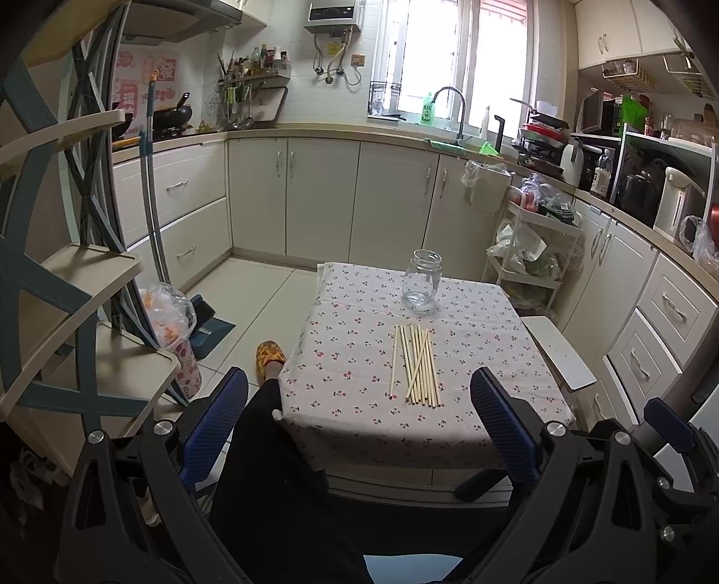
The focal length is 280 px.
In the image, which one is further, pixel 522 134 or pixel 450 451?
pixel 522 134

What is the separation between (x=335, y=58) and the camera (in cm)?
134.3

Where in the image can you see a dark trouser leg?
(288, 485)

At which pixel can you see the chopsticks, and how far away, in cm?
(418, 365), 47.8 cm

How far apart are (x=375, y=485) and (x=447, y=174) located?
1.29 metres

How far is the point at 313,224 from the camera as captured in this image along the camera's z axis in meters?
1.45

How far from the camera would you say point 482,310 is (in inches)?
26.21

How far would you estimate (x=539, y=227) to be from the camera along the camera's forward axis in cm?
102.2

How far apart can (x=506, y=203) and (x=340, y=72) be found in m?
1.35

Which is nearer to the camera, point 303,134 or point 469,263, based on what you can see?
point 303,134

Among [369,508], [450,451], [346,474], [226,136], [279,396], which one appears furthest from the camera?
[226,136]

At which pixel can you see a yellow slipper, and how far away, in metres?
(268, 355), 0.952 metres

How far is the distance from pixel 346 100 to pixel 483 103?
954 mm

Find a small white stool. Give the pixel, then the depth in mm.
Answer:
[557, 351], 802 mm

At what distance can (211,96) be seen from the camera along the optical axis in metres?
1.43

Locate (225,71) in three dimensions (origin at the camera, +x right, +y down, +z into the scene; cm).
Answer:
(-93.7, -156.1, 131.7)

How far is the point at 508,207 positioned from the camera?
42.09 inches

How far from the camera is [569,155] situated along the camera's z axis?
1059 mm

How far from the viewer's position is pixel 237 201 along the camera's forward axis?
4.750 ft

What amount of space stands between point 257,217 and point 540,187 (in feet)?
4.86

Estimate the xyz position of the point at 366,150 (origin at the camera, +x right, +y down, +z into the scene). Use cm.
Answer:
(3.9, -67.3, 119.6)

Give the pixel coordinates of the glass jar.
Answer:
[423,281]
